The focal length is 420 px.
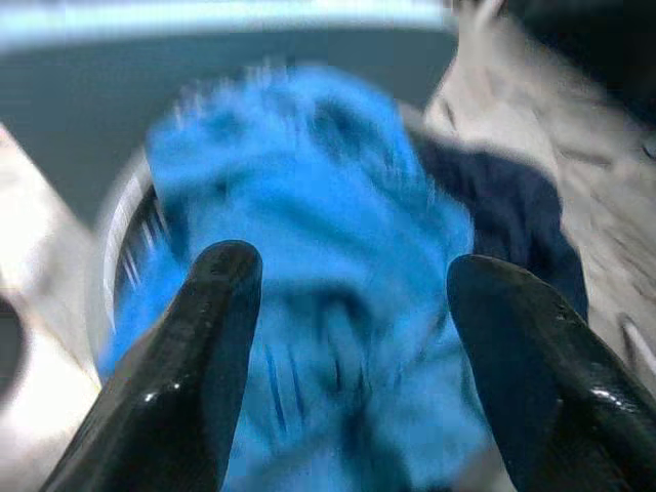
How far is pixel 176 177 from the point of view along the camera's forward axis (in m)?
0.213

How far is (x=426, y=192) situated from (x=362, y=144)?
0.154 ft

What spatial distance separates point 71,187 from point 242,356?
12.94 inches

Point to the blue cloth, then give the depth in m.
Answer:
[306,256], 0.173 m

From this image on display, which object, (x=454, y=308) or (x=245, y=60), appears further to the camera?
(x=245, y=60)

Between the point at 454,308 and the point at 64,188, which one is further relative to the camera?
the point at 64,188

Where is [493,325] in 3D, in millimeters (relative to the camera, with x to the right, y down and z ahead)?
(32, 16, 81)

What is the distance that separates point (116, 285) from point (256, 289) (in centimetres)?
15.8

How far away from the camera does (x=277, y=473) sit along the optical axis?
13.7 cm

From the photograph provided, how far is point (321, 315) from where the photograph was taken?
0.528ft

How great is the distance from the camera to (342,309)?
164 millimetres

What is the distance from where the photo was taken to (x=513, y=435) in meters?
0.073

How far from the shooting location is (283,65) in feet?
1.093

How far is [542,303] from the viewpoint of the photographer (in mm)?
72

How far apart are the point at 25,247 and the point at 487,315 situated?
3.179ft

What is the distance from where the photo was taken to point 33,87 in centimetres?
27.0

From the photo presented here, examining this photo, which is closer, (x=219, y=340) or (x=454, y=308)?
(x=219, y=340)

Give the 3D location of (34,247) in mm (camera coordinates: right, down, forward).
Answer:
(-592, 8, 820)
